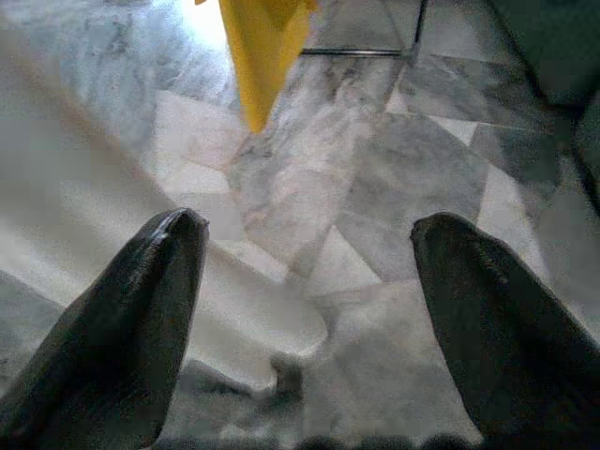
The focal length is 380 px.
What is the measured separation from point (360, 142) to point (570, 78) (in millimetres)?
540

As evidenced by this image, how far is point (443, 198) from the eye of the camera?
2.946 feet

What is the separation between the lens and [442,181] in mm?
924

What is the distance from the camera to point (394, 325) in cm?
74.0

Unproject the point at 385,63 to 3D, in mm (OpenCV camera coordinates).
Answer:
(264, -489, 1171)

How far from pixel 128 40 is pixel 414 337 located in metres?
1.22

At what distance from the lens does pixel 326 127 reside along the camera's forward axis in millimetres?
1017

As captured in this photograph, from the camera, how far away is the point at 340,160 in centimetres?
95.5

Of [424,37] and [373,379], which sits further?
[424,37]

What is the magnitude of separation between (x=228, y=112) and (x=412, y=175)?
522 mm

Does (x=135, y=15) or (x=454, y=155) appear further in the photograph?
(x=135, y=15)

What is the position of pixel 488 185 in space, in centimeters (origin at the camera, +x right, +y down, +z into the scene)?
(45.8, -8.7, 91.9)

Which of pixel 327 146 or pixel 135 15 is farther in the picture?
pixel 135 15

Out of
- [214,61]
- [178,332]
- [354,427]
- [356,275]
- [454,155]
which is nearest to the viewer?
[178,332]

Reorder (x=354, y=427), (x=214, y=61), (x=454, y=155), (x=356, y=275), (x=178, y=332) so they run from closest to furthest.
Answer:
(x=178, y=332) < (x=354, y=427) < (x=356, y=275) < (x=454, y=155) < (x=214, y=61)

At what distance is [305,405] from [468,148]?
2.418 ft

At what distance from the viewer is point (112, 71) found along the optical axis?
1.13 metres

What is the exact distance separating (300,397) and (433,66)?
102.0cm

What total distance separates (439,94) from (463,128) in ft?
0.48

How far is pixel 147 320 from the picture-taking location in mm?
63

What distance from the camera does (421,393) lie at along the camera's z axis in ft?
2.22

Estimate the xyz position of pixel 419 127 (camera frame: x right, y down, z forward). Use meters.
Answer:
(0.320, -0.253, 1.019)

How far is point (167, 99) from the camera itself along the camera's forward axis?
42.04 inches
